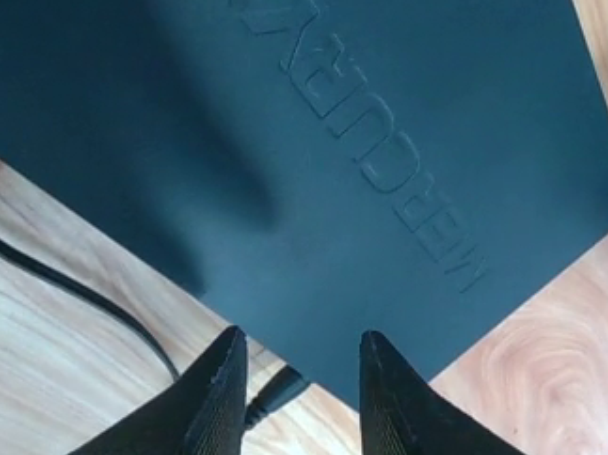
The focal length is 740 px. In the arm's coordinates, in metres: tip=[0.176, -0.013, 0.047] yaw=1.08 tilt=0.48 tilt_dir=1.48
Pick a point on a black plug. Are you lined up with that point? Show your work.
Black plug: at (272, 392)
Where the gripper would land: (269, 291)
Gap right in the image ≈ 0.004 m
Gap up in the image ≈ -0.049 m
Image right, in the arm's axes = (cos(yaw), sin(yaw)) = (cos(1.08), sin(1.08)) = (0.471, 0.882)
Image up, in the arm's axes = (-sin(yaw), cos(yaw)) = (-0.882, 0.471)
Move = gap right * image right + gap up * image up = 0.004 * (0.471, 0.882) + (-0.049) * (-0.882, 0.471) = (0.045, -0.020) m
Goal = tip + move = (0.176, -0.013) + (0.045, -0.020) = (0.221, -0.033) m
Length of the move = sqrt(0.045^2 + (-0.020)^2) = 0.049 m
Lined up (within 0.02 m)? 0.049 >= 0.02, so no
